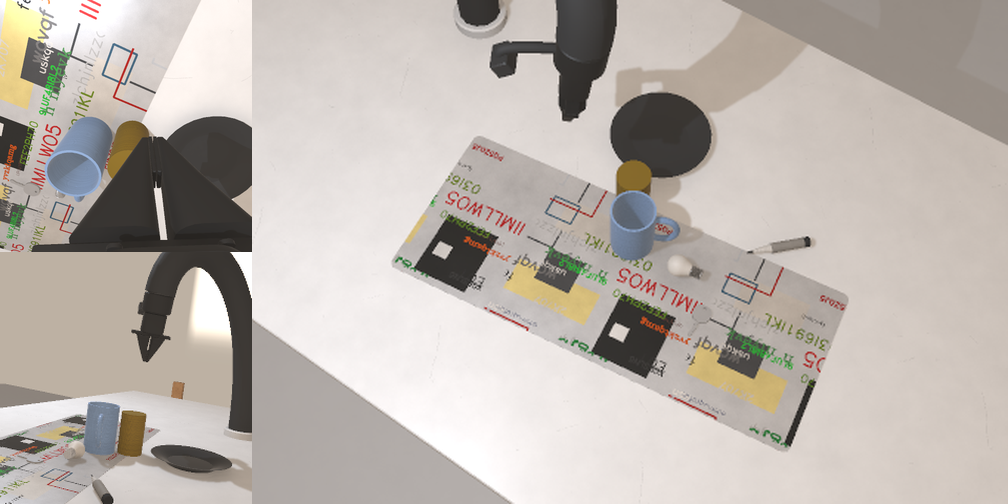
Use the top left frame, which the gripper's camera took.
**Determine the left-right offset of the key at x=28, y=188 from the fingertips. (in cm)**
20 left

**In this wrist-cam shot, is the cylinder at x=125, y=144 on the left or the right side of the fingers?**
left

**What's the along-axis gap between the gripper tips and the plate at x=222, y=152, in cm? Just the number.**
16

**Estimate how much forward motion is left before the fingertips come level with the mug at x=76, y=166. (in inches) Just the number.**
5

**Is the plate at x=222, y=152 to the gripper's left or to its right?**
right

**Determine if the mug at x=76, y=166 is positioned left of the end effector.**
Yes

